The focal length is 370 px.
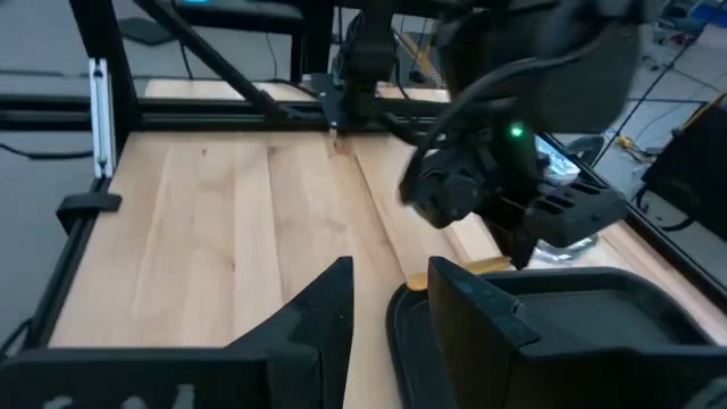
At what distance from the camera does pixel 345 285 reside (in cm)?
8.4

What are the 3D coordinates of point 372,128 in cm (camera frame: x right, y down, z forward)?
(1.7, -13.4, 63.1)

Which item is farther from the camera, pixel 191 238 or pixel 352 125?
pixel 352 125

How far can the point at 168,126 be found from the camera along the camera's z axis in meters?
0.550

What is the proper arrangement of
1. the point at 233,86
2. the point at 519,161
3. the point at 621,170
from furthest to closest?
the point at 621,170, the point at 233,86, the point at 519,161

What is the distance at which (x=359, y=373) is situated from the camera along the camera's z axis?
0.326 meters

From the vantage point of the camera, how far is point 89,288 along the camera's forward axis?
347 mm

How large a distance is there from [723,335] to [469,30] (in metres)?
0.475

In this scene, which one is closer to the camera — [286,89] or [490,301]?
[490,301]

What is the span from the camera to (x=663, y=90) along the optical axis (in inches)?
142.43

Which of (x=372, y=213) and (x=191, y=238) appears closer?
(x=191, y=238)

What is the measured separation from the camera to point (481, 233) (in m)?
0.489

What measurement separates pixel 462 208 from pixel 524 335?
21.0 cm

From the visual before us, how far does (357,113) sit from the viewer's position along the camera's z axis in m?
0.618

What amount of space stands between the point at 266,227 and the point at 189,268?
0.097 meters

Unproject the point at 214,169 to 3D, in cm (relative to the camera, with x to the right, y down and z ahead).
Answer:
(-20.3, -5.1, 50.4)

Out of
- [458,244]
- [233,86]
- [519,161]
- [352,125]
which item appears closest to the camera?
[519,161]

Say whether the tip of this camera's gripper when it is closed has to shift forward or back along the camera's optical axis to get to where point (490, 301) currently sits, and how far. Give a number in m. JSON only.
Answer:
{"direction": "back", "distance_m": 0.033}

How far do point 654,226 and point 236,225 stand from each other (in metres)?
0.584

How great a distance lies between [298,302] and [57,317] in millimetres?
364

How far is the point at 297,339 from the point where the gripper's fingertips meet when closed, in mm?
53

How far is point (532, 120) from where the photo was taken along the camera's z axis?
0.220m

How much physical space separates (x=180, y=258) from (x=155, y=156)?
197 mm

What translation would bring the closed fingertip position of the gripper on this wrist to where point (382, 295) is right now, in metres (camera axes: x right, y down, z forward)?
(0.011, 0.076, 0.283)

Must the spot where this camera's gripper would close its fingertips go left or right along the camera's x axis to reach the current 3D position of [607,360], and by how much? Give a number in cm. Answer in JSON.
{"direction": "right", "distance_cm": 1.8}

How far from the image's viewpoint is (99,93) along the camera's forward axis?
0.464m

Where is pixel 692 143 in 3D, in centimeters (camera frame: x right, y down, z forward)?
(177.3, -34.1, 195.6)
